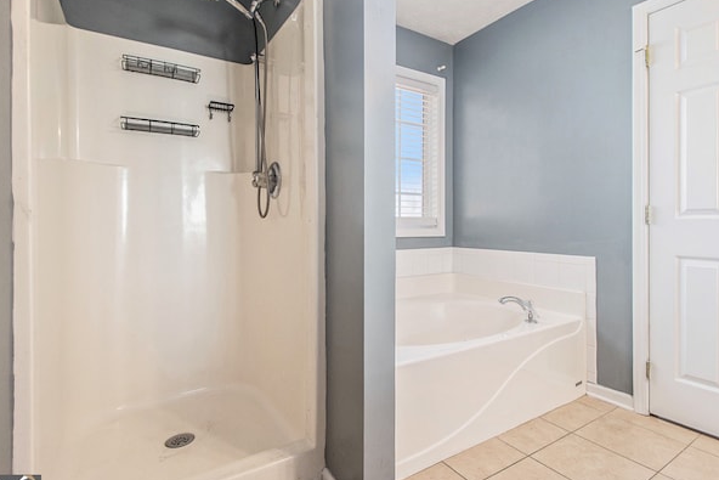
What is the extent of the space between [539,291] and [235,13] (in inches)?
99.0

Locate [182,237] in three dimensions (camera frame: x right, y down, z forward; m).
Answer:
(-0.96, -0.01, 2.01)

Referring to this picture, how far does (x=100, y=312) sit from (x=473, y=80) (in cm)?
291

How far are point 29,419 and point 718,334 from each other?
2617mm

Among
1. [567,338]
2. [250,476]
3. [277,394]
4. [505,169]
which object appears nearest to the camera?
[250,476]

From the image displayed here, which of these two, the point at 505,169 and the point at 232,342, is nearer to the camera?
the point at 232,342

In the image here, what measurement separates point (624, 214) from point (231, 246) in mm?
2194

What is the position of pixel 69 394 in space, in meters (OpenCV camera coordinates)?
(-1.29, 0.69, 1.63)

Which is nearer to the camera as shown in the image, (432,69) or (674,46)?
(674,46)

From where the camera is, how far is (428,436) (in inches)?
60.5

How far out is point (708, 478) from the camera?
1.47m

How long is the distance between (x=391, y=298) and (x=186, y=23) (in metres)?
1.87

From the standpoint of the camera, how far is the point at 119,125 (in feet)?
5.98

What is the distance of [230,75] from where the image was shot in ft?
6.90

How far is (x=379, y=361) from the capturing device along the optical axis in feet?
4.01

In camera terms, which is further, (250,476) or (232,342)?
(232,342)

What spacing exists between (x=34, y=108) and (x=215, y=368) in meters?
1.49

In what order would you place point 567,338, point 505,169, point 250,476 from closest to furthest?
point 250,476
point 567,338
point 505,169

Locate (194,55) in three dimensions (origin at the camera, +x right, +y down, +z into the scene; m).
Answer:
(-0.90, -1.00, 2.01)

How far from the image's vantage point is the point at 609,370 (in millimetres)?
2136

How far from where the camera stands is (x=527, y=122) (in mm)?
2566

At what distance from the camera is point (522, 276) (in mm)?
2565

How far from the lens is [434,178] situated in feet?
9.99
